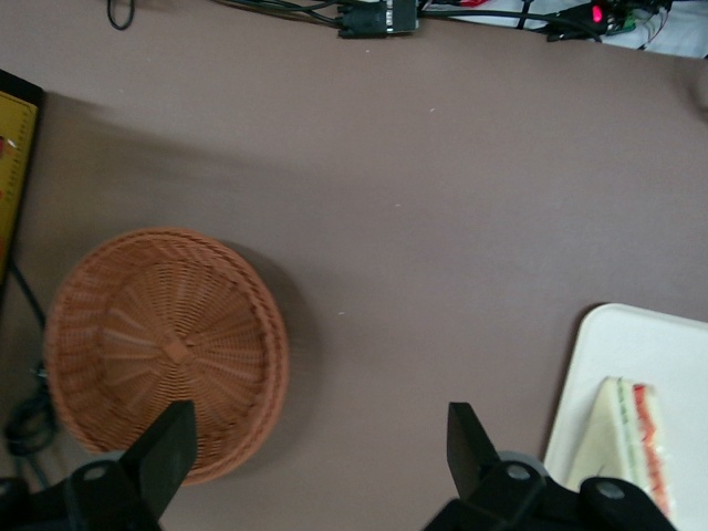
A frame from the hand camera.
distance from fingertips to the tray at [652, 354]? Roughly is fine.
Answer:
45 centimeters
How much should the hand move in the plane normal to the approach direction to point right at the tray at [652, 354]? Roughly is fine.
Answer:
right 33 centimeters / down 9 centimeters
